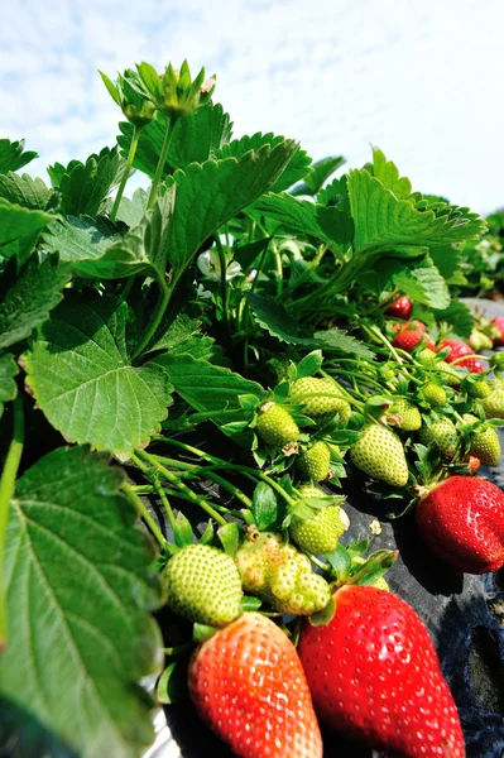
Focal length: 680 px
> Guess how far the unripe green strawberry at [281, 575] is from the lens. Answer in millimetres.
Around 202 mm
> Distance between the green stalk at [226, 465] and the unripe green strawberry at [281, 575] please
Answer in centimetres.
Around 4.7 cm
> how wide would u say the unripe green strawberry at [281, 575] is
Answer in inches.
Around 0.7 in
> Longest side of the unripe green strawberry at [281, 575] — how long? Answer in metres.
Around 0.031 m
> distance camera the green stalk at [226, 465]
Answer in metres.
Around 0.235 m
